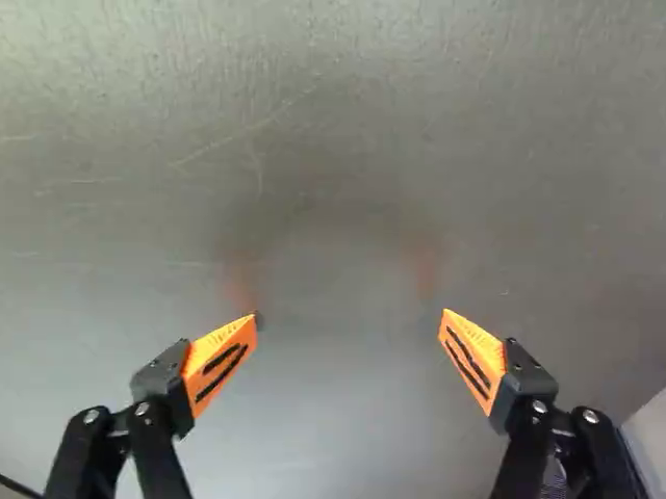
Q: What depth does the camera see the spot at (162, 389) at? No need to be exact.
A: 10cm
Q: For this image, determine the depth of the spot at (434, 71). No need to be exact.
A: 12cm
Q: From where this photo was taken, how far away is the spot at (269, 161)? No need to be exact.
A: 13cm
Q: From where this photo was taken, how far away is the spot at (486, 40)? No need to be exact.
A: 11cm
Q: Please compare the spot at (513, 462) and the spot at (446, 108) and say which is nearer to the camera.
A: the spot at (513, 462)
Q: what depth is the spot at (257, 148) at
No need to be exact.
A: 13cm
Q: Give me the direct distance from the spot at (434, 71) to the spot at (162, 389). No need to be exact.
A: 19cm
